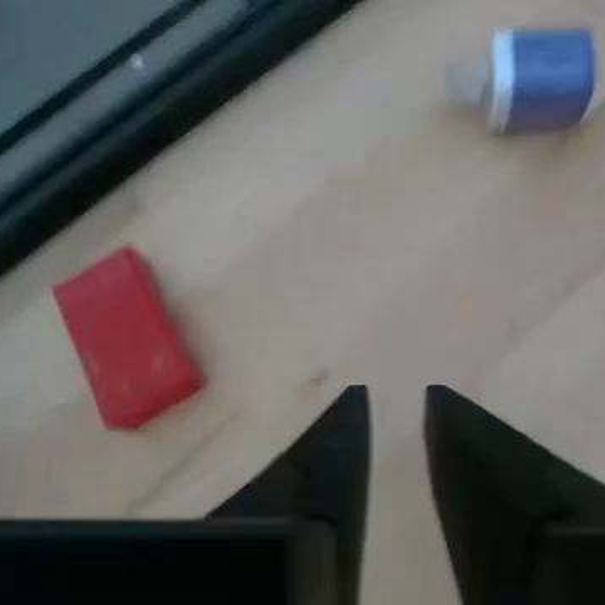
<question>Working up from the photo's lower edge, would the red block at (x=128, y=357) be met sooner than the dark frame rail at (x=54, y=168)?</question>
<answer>yes</answer>
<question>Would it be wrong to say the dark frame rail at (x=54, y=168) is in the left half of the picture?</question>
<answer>no</answer>
